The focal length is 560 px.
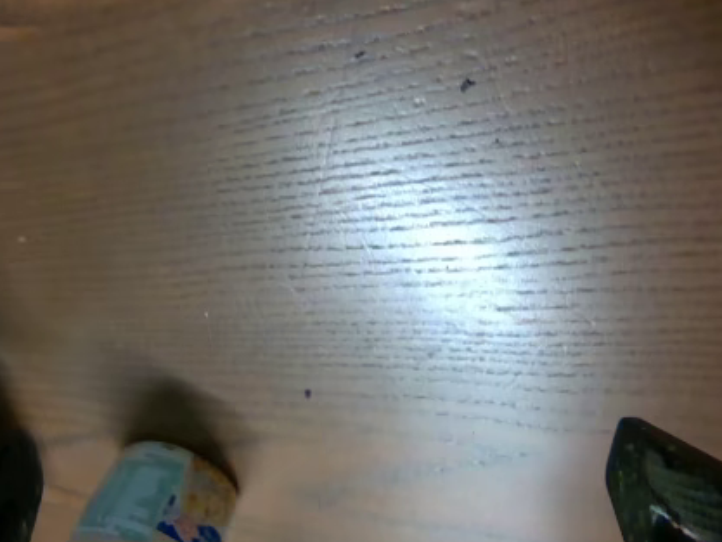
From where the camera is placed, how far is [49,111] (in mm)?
169

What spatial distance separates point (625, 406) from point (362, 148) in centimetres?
12.5

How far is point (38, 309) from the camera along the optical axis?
22.6 cm

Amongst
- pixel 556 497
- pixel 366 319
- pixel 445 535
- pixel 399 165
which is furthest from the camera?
pixel 445 535

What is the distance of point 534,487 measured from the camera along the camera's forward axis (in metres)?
0.232

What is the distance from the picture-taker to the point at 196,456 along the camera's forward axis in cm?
26.2

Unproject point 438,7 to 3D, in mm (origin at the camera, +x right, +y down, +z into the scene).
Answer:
(18, -62, 134)

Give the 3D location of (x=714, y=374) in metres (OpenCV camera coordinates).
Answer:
(0.108, 0.032, 0.182)

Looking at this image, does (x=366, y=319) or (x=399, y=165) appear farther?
(x=366, y=319)

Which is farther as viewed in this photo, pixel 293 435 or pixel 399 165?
pixel 293 435

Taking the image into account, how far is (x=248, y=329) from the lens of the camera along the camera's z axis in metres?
0.209

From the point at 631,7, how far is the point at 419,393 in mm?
139

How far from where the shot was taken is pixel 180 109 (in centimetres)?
16.1

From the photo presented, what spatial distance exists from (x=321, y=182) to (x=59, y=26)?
0.286 ft

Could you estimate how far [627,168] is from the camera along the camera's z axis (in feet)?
0.489

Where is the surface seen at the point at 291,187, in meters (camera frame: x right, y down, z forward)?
(-0.021, -0.025, 0.170)

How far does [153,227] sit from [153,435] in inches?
4.90

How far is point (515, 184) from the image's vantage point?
15.7cm

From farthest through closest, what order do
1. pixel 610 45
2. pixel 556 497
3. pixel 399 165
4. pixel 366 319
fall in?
pixel 556 497
pixel 366 319
pixel 399 165
pixel 610 45

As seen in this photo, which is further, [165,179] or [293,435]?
[293,435]

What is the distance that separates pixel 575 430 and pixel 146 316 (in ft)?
0.546

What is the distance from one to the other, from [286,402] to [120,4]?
0.156 metres

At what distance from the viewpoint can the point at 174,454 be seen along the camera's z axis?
257 mm
